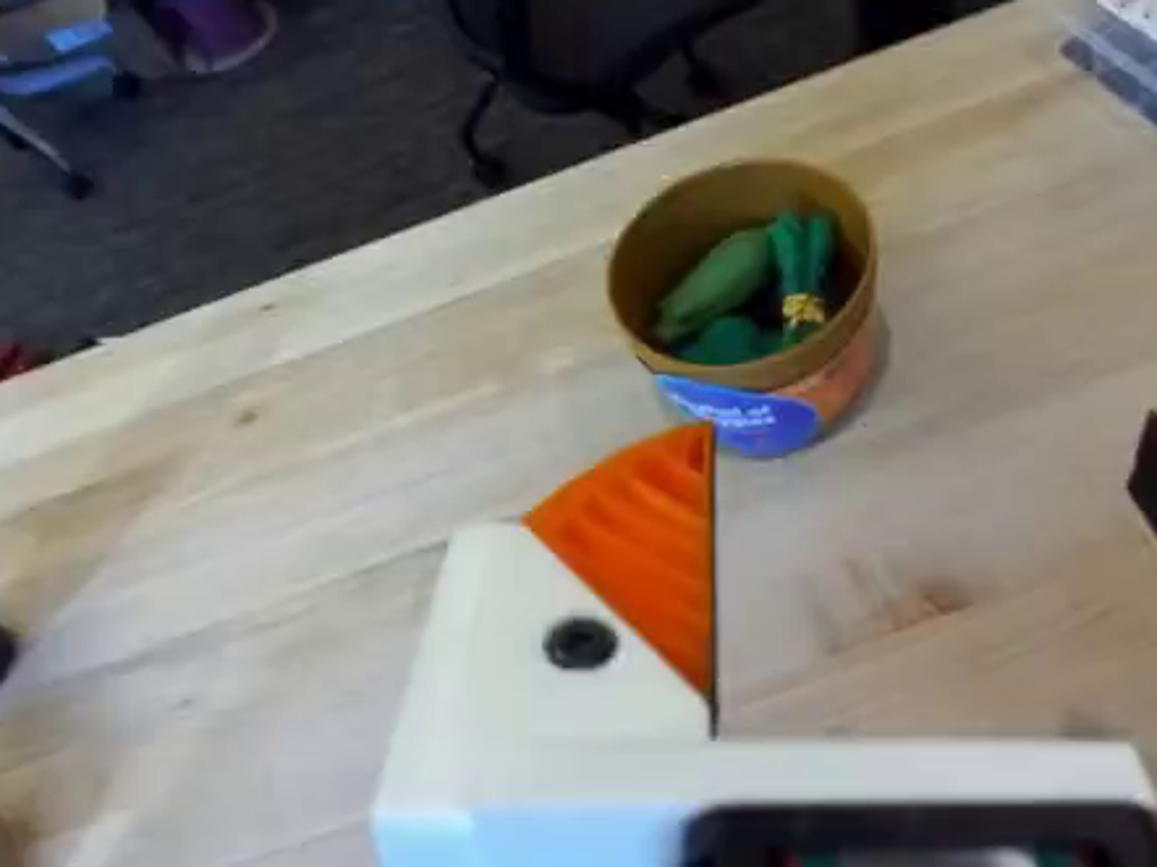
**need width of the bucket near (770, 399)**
13.7 cm

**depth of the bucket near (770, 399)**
48.4 cm

